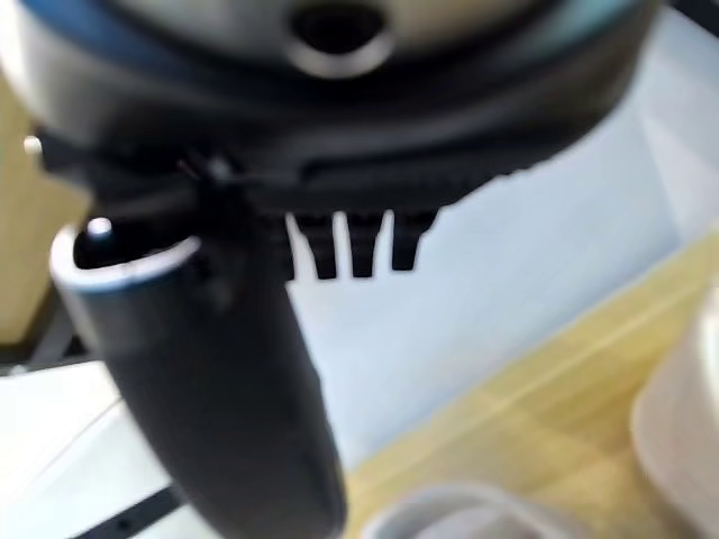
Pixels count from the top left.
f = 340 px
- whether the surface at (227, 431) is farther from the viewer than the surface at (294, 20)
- Yes.
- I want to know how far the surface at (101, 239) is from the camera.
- I'd estimate 52 mm.
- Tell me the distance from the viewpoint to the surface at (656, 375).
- The camera is 153 mm from the surface at (656, 375).
